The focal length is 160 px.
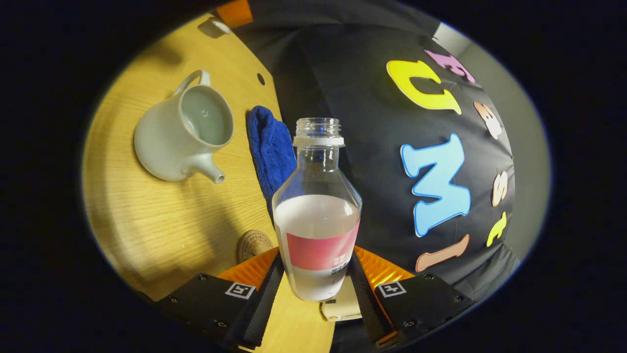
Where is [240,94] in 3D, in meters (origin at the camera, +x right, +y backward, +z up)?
(-0.156, -0.252, 0.206)

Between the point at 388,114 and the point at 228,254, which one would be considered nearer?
the point at 228,254

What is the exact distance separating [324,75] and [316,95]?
103 millimetres

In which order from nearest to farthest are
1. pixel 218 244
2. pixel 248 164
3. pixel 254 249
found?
pixel 218 244 → pixel 254 249 → pixel 248 164

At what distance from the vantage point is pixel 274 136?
0.293m

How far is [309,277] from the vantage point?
90mm

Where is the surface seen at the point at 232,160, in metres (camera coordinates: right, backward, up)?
(-0.116, -0.197, 0.034)

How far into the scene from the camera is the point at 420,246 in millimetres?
428

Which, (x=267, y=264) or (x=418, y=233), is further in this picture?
(x=418, y=233)

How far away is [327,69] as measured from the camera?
0.442m

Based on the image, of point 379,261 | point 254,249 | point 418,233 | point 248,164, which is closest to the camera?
point 379,261

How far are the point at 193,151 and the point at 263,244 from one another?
0.531ft

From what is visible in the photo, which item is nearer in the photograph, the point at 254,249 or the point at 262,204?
the point at 254,249

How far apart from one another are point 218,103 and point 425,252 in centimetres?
70.6

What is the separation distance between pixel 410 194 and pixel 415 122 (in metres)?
0.283

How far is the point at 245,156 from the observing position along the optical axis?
23.3 centimetres

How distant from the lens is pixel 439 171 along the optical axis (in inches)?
16.47

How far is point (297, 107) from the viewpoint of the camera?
49.9 centimetres

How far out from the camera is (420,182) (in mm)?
431

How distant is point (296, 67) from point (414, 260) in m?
0.945

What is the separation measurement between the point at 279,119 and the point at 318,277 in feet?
1.702

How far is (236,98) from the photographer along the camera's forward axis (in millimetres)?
235

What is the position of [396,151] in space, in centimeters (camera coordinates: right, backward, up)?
(26.1, -44.3, 10.6)
